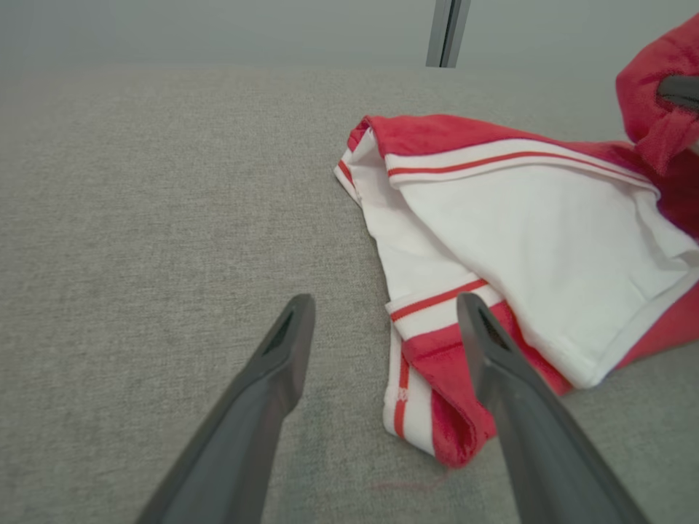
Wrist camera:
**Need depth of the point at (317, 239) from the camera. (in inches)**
I'd say 7.1in.

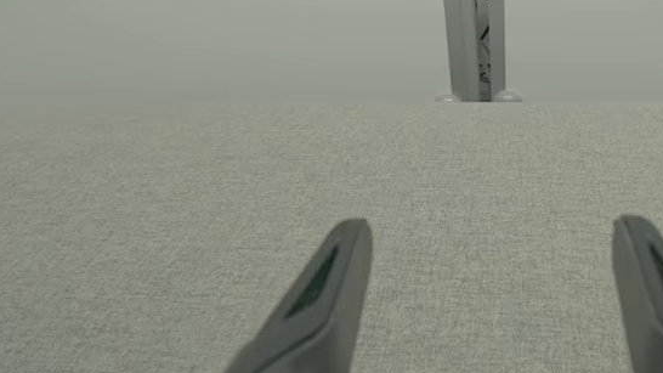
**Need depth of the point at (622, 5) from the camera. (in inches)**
I'd say 23.3in.

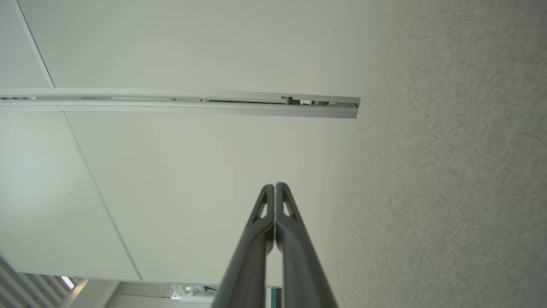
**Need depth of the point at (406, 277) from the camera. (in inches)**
I'd say 8.0in.

